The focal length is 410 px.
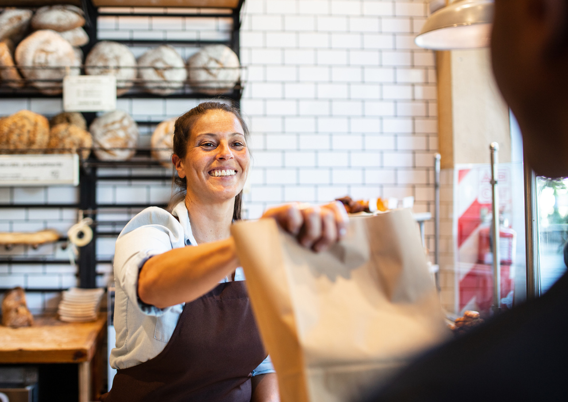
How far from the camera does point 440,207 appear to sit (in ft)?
10.2

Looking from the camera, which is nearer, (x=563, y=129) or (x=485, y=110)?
(x=563, y=129)

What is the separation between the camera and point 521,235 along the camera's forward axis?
8.18 feet

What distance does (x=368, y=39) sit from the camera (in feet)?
10.5

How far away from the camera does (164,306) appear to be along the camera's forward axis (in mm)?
894

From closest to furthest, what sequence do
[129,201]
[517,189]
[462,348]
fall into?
1. [462,348]
2. [517,189]
3. [129,201]

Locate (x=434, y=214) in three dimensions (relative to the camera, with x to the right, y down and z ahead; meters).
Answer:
(1.09, 0.10, 2.96)

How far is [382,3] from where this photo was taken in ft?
10.5

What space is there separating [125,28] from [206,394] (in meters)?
2.71

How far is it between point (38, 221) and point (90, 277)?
553 millimetres

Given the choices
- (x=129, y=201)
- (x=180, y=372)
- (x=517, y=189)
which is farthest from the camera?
(x=129, y=201)

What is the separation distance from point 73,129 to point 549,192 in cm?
254

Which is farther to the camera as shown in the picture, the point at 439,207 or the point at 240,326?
the point at 439,207

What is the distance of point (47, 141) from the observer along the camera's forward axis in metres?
2.55

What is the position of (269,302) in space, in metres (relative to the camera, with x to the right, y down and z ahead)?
(-0.02, 0.13, 0.51)

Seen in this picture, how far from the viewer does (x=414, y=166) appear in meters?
3.23

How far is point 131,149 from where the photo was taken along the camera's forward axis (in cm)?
262

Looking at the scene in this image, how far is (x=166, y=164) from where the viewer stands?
271 centimetres

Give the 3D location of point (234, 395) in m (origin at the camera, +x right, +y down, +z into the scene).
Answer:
(-0.16, 0.62, 1.30)

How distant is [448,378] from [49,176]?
8.92 ft

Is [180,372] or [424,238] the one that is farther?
[424,238]

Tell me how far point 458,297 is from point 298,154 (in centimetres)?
156

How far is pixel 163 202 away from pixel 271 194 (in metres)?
0.79
